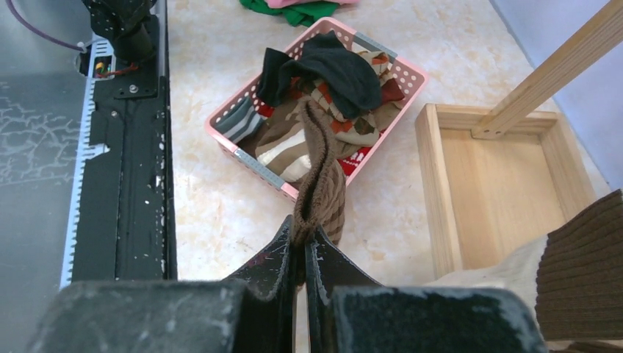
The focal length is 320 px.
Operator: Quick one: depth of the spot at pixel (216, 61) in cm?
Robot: Seen from the camera, the spot at pixel (216, 61) lies at a depth of 58.6 centimeters.
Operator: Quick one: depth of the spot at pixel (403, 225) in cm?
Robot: Seen from the camera, the spot at pixel (403, 225) lies at a depth of 47.7 centimeters.
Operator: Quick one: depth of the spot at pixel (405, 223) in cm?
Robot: Seen from the camera, the spot at pixel (405, 223) lies at a depth of 47.8 centimeters.
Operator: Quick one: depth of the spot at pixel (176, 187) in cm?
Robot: Seen from the camera, the spot at pixel (176, 187) lies at a depth of 47.8 centimeters.
